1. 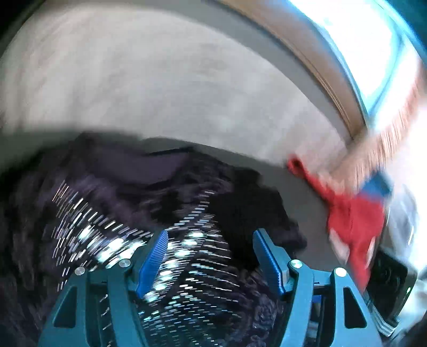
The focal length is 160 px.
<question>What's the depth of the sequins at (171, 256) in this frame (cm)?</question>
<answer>17.1</answer>
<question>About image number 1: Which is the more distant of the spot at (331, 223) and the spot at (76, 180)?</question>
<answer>spot at (331, 223)</answer>
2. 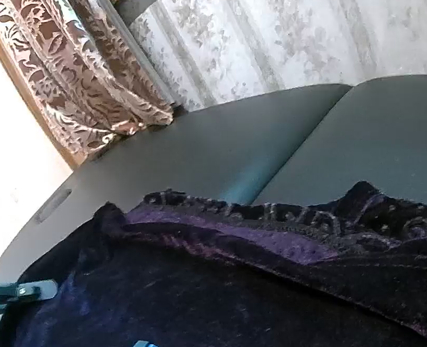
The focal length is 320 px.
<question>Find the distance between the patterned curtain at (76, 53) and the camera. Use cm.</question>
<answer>61.7</answer>
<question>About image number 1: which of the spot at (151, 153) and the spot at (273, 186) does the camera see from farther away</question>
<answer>spot at (273, 186)</answer>
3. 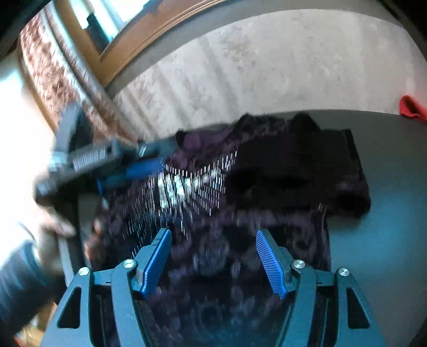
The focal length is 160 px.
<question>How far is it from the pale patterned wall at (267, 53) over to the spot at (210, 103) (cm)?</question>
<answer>21.4</answer>
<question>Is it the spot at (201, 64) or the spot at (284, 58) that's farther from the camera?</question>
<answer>spot at (201, 64)</answer>
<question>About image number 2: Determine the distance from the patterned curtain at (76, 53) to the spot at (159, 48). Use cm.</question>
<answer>18.9</answer>
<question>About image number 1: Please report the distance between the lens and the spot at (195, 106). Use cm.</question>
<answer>29.8</answer>
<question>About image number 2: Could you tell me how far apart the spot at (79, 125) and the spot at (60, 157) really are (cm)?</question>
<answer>78.5</answer>
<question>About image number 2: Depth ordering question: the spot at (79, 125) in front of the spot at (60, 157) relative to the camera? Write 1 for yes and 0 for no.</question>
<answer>1</answer>
